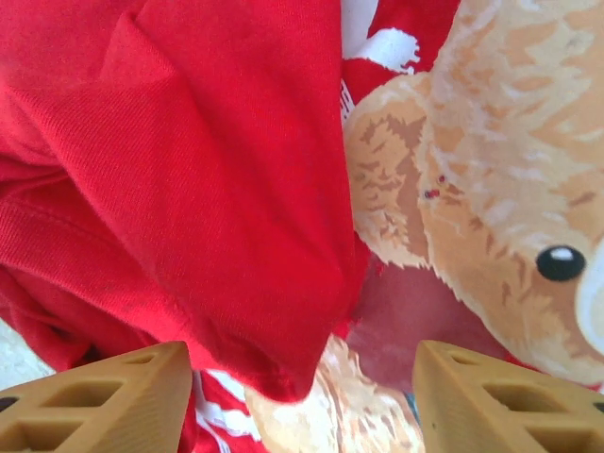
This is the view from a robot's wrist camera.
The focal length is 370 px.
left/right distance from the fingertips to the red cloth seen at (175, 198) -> It comes to 27 mm to the left.
